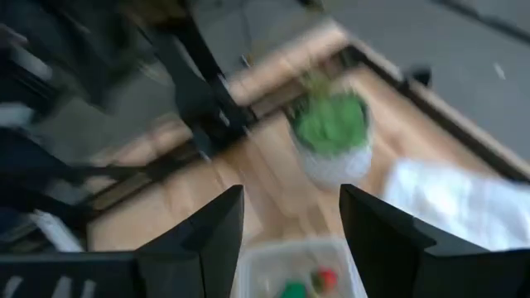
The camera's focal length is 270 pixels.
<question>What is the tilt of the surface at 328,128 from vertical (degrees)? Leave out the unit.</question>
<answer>68</answer>
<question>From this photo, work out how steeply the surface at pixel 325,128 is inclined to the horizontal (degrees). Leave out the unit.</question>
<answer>22</answer>
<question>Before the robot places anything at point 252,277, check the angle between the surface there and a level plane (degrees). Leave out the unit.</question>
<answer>78</answer>
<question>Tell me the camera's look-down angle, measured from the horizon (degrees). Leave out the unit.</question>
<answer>54</answer>
